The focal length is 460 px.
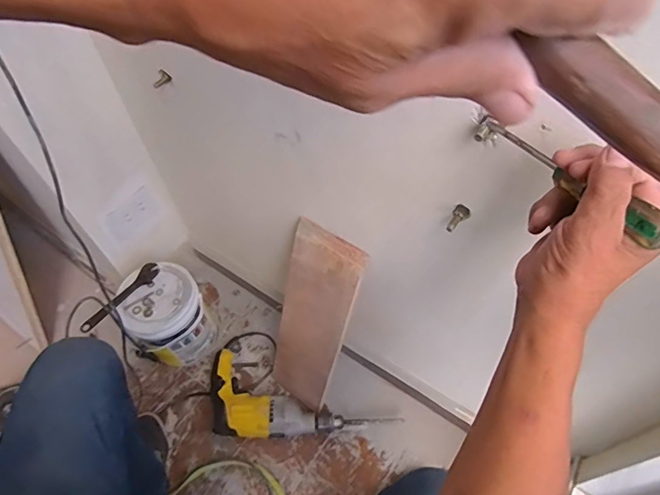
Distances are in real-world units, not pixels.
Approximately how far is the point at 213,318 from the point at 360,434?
0.460m

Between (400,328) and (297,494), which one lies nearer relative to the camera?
(400,328)

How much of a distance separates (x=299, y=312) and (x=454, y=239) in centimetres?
40.0

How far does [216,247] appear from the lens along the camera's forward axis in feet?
3.394

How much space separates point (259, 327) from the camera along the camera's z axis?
3.754ft

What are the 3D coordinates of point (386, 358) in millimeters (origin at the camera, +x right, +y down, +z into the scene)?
(106, 206, 851)

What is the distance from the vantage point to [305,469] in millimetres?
958

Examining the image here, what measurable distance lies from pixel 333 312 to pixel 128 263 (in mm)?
573

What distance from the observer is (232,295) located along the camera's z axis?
1174 mm

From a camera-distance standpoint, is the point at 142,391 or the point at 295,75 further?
the point at 142,391

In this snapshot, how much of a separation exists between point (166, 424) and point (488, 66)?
106.7 cm

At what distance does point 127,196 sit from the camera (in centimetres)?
96.6

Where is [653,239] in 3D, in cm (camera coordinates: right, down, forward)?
(19.8, -0.5, 27.9)

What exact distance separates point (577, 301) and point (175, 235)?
1.012m

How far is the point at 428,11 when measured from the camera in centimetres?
10.2

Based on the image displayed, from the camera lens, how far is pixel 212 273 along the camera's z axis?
3.943ft

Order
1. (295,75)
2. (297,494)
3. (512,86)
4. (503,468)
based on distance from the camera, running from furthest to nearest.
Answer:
(297,494), (503,468), (512,86), (295,75)

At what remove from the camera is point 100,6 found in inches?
3.88

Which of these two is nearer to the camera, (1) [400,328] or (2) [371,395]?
(1) [400,328]

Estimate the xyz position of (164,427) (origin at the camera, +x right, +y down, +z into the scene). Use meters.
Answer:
(-0.365, 0.398, 1.010)

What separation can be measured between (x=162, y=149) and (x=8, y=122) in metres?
0.255

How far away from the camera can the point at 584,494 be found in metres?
0.734

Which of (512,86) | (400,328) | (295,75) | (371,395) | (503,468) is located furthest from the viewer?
(371,395)
